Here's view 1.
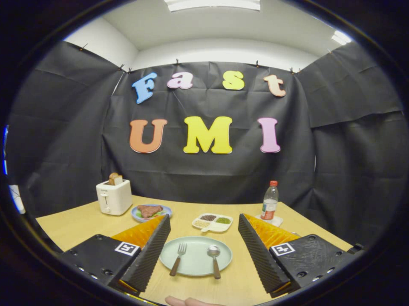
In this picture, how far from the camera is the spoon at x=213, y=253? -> approx. 27.6 cm
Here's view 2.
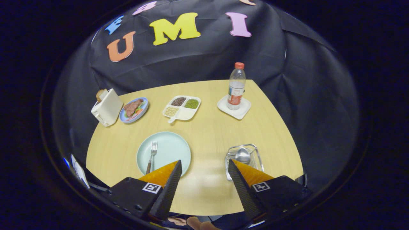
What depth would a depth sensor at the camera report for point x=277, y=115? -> approx. 41.9 cm
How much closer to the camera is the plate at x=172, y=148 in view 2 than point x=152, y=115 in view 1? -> 71.5 cm
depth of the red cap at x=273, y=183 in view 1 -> approx. 49.7 cm
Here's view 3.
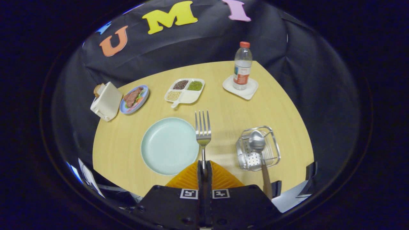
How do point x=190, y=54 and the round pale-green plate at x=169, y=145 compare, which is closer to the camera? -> the round pale-green plate at x=169, y=145
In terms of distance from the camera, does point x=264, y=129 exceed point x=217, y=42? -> no
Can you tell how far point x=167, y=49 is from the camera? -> approx. 54.2 cm
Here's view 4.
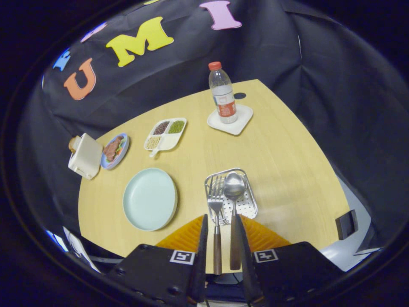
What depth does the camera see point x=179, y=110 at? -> approx. 60.1 cm
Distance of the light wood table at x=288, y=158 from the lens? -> approx. 30.4 cm
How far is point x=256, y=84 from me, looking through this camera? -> approx. 57.4 cm
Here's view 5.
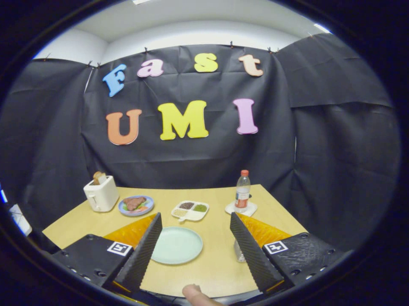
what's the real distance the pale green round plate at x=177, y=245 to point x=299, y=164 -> approx. 107.3 cm
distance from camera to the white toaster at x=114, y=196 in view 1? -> approx. 47.1 cm
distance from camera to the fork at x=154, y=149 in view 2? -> approx. 31.7 cm
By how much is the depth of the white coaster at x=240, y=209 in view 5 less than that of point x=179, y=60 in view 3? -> 8.7 cm
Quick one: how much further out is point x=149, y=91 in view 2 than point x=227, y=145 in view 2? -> approx. 31.6 cm
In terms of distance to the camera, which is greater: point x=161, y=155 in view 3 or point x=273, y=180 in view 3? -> point x=161, y=155 in view 3
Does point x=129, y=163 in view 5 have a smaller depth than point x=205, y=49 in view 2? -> no
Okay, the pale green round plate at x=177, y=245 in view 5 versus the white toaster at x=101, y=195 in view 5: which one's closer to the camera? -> the pale green round plate
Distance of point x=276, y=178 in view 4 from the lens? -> approx. 28.2 cm
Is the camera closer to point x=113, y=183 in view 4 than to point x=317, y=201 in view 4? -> no
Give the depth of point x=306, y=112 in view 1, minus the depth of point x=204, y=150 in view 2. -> 62.3 cm
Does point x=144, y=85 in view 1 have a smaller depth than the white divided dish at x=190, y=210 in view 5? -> no
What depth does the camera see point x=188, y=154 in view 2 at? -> approx. 29.5 cm
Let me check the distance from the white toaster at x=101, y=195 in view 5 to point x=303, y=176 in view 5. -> approx. 134.3 cm
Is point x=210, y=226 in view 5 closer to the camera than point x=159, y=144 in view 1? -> yes
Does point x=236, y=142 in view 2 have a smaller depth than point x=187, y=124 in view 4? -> yes
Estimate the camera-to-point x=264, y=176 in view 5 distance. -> approx. 103.8 cm
